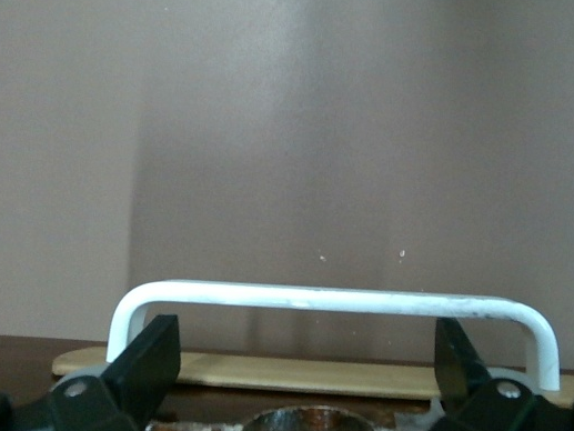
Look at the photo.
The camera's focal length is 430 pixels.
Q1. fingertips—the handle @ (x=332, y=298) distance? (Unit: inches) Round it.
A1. Around 1 in

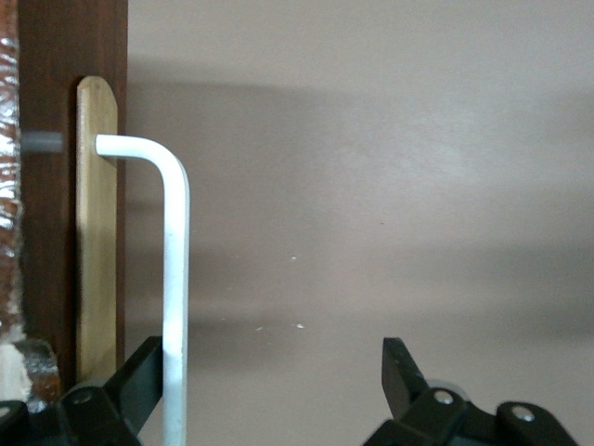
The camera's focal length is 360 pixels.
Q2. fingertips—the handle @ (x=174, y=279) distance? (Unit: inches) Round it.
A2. Around 3 in

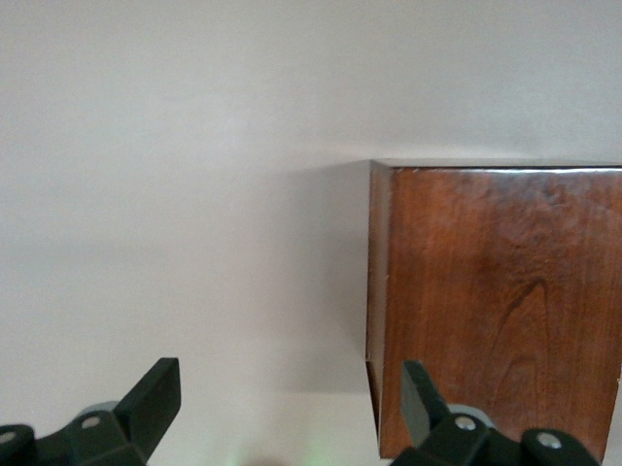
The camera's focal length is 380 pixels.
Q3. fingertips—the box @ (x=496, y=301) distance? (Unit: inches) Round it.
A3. Around 12 in

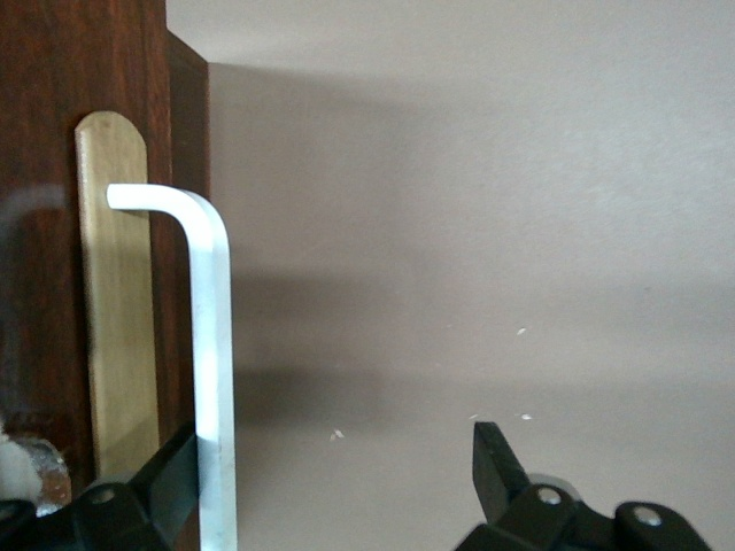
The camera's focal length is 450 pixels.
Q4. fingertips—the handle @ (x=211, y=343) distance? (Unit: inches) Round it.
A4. Around 3 in

